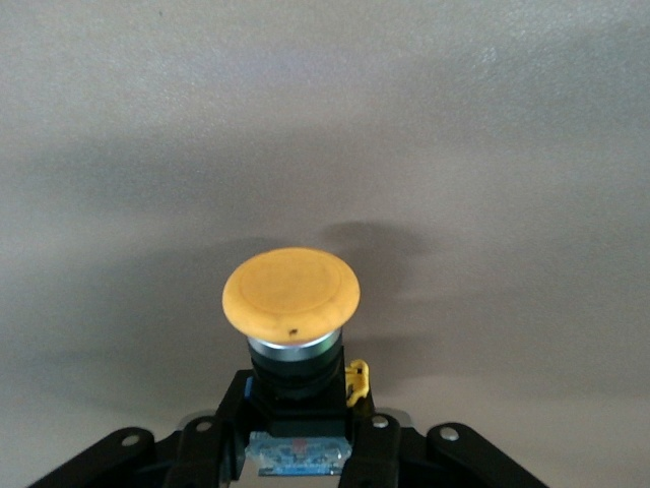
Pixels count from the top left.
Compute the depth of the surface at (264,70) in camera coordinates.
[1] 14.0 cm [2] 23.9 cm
1
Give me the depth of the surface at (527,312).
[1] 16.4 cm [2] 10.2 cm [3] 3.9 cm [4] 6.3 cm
1
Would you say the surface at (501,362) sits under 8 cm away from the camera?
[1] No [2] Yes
1
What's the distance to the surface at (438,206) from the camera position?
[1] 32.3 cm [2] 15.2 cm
2
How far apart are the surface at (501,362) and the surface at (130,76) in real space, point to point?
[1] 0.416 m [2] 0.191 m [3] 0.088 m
2
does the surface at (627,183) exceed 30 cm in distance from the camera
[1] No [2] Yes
1
